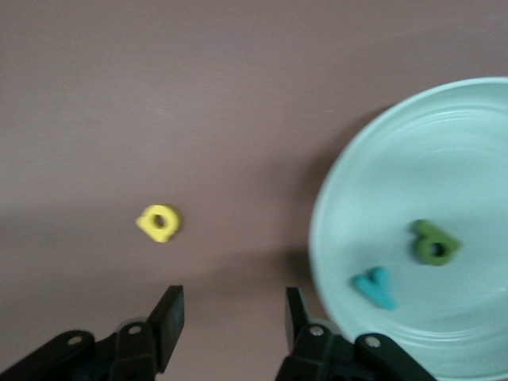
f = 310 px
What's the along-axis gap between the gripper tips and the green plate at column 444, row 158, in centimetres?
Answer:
4.6 centimetres.
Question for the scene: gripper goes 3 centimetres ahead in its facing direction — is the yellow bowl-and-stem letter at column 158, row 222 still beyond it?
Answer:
Yes.
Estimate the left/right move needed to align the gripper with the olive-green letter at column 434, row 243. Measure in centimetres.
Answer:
13.7 centimetres right.
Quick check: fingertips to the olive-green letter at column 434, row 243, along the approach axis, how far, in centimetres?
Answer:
5.1 centimetres.
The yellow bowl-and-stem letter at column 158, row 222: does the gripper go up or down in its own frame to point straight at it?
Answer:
Up.
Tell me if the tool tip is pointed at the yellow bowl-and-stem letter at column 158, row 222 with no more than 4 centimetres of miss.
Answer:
No.
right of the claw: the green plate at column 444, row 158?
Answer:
Yes.
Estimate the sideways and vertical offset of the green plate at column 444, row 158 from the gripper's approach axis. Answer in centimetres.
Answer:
13.7 centimetres right, then 7.7 centimetres up.
